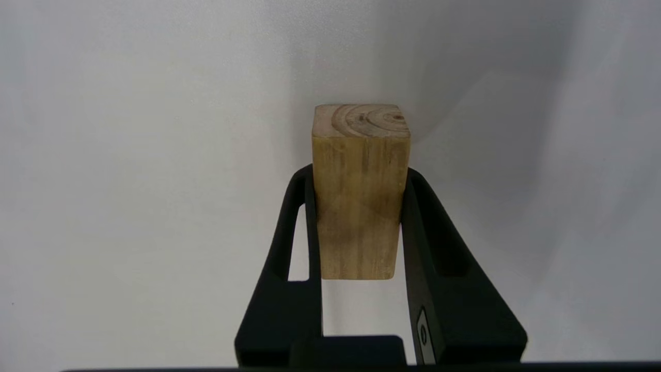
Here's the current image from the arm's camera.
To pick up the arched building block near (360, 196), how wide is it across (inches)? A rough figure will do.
1
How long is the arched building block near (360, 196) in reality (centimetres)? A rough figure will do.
6
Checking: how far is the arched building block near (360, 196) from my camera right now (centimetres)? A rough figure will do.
10
